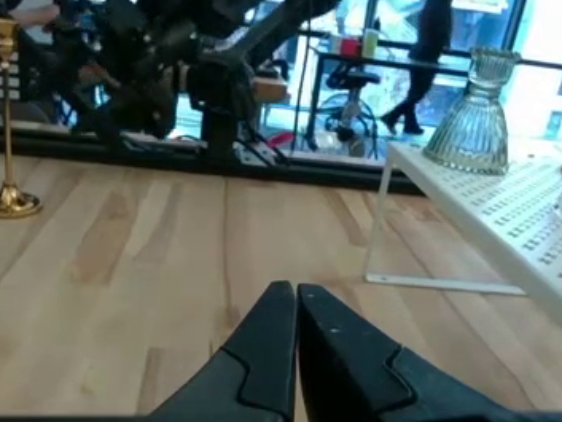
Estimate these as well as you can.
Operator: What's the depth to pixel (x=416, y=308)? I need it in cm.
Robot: Pixel (x=416, y=308) sits about 47.9 cm away.
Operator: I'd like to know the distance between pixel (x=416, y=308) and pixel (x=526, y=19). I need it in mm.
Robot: 3809 mm
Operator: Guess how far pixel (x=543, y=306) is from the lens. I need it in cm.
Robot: 23.7 cm.
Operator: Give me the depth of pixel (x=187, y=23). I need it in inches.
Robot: Pixel (x=187, y=23) sits about 23.7 in away.
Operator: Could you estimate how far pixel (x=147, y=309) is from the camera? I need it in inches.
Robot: About 16.2 in.
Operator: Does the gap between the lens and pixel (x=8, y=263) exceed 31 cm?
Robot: yes
